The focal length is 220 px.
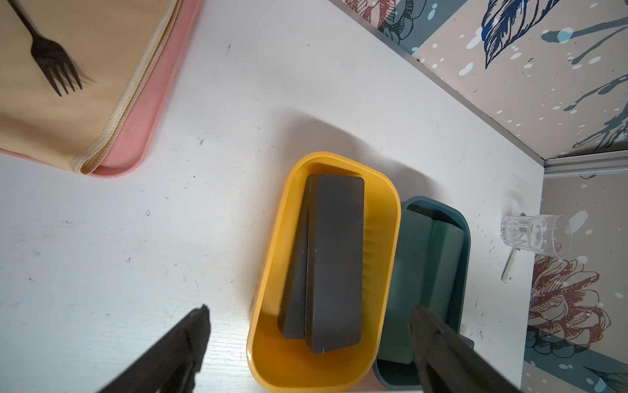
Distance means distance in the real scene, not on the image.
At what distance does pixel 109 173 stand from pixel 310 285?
237 millimetres

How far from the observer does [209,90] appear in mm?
268

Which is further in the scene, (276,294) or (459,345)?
(276,294)

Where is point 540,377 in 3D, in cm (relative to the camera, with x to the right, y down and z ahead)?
(59.0, 44.5, 56.3)

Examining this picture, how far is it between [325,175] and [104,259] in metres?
0.244

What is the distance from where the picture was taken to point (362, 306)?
0.986ft

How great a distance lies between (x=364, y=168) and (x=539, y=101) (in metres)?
0.503

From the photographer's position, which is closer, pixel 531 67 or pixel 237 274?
pixel 237 274

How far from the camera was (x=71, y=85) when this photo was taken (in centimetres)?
21.1

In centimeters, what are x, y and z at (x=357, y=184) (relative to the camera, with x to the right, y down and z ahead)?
(5.9, -0.9, 27.7)

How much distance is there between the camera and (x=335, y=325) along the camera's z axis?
25.8cm

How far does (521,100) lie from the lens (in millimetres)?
486

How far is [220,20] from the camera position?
276 millimetres

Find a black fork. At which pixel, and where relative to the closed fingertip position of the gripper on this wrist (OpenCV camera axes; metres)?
(51, 57), offset (-0.242, -0.168, 0.110)

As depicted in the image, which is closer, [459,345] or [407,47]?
[459,345]

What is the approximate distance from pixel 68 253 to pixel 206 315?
0.223m

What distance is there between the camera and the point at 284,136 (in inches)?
11.97

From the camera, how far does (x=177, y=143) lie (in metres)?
0.252
